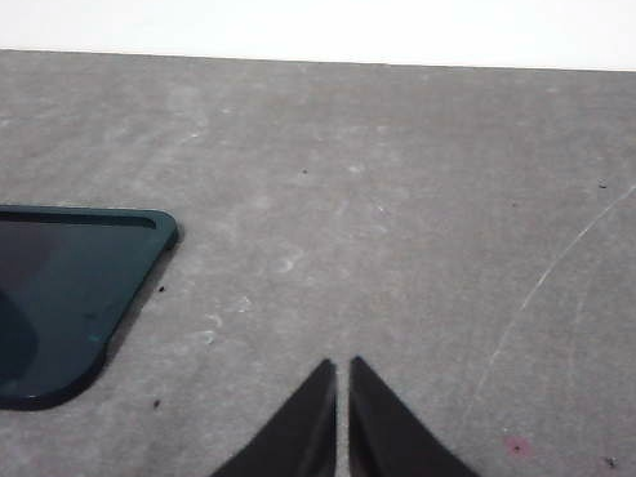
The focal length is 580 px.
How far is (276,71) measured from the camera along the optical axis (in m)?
0.657

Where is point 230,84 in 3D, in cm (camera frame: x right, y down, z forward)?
(-9.3, -16.5, 62.5)

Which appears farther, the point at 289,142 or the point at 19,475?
the point at 289,142

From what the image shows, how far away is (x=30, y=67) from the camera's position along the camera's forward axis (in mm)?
673

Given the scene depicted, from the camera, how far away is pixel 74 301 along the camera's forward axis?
1.059 ft

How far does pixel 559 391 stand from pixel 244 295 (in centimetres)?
17.0

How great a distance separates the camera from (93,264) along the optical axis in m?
0.351

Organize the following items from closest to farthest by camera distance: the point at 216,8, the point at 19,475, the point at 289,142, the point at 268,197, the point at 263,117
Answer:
the point at 19,475, the point at 268,197, the point at 289,142, the point at 263,117, the point at 216,8

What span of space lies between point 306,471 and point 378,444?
0.011 m

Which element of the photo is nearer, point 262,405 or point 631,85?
point 262,405

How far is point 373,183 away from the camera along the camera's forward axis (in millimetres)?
437

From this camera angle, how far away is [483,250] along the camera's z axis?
14.20 inches

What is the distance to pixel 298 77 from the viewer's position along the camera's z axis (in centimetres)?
63.9

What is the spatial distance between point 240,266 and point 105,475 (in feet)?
0.474

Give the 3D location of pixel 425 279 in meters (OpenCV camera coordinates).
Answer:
(0.063, 0.024, 0.338)

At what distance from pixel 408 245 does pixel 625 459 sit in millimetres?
171

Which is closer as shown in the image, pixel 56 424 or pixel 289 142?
pixel 56 424

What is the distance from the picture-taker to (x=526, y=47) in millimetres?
647

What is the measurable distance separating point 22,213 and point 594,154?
0.434 metres

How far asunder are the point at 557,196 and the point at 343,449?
0.266 meters

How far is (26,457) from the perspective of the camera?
9.62 inches

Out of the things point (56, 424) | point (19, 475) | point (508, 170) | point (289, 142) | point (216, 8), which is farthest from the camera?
point (216, 8)

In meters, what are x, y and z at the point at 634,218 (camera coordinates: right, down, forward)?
(0.214, -0.014, 0.389)
